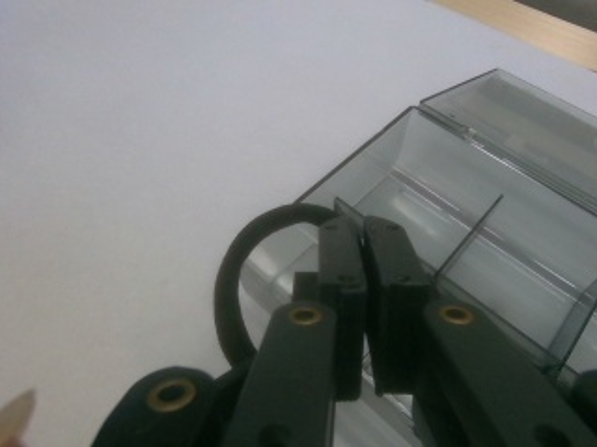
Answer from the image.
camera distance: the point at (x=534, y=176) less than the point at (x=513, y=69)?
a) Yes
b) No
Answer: a)
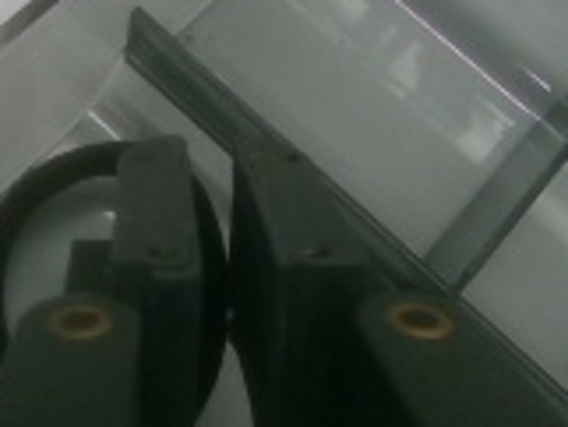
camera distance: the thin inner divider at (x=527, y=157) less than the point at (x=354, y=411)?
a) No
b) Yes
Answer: a)
